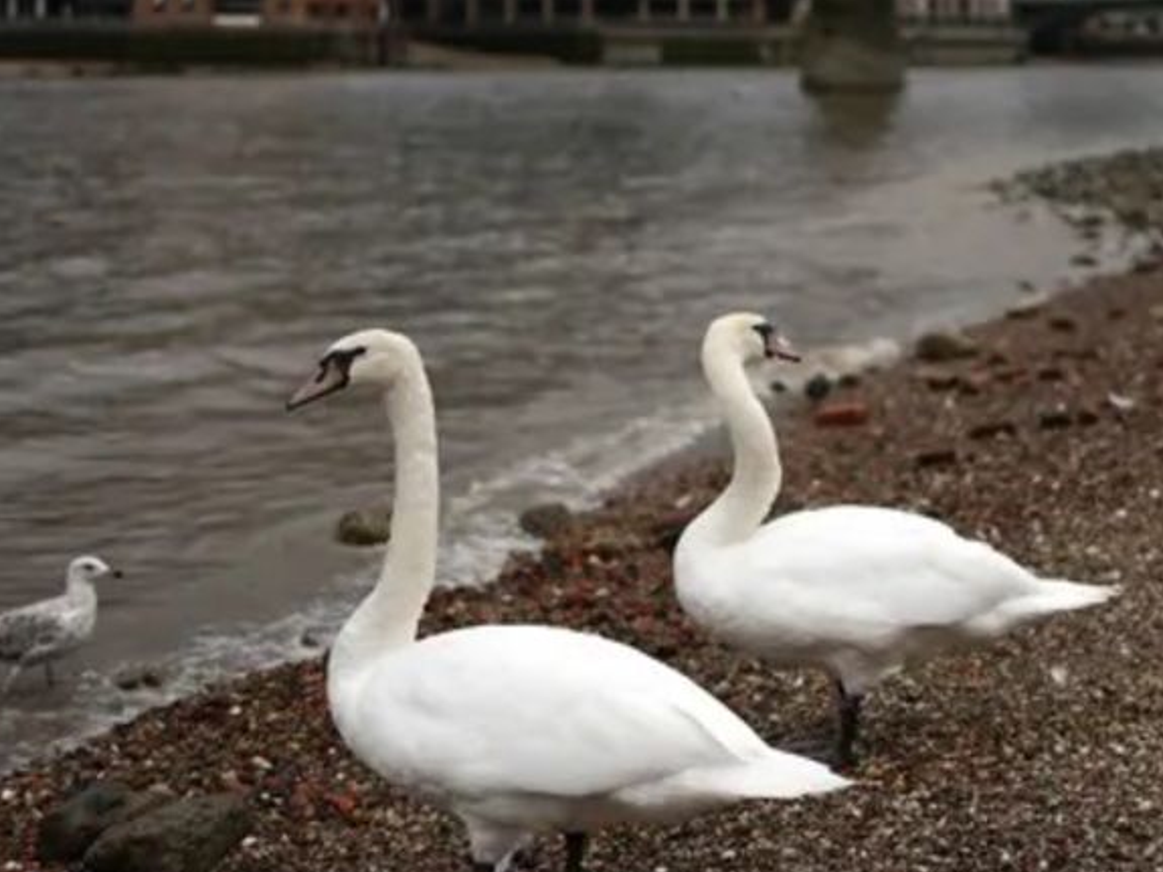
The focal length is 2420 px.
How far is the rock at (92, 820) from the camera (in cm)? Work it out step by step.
Opposite edges: (37, 856), (122, 783)
True size ≈ 31.5 cm
Size in the image = √((122 − 37)² + (856 − 783)²) = 112 px
Depth = focal length × true size ÷ size in the image = 2420 × 31.5 ÷ 112 = 680.6 cm
